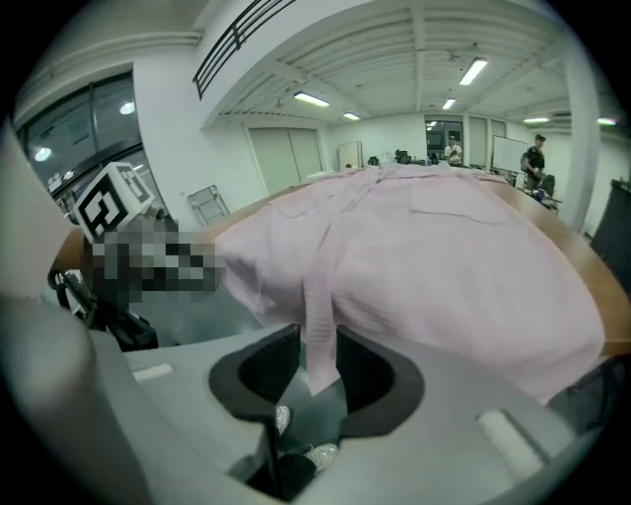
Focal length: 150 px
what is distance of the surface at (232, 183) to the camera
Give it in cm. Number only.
299.8
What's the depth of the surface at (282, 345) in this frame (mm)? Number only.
81
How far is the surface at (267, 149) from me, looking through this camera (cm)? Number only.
371.3
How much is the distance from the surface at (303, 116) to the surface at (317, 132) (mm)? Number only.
1191
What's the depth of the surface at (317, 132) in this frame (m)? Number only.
5.175
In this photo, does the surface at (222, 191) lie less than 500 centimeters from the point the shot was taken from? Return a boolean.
true
